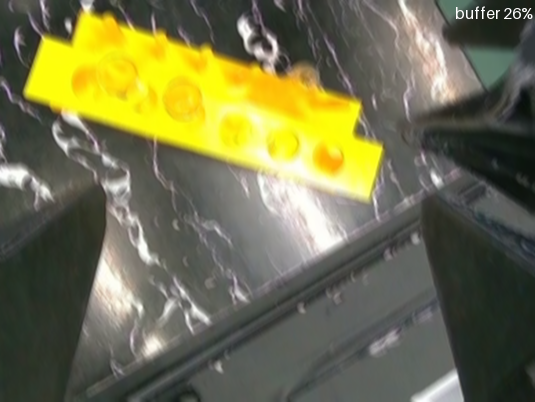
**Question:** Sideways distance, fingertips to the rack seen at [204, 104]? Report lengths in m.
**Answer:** Left: 0.043 metres.

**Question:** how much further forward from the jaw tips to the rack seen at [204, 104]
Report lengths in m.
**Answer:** Approximately 0.151 metres.

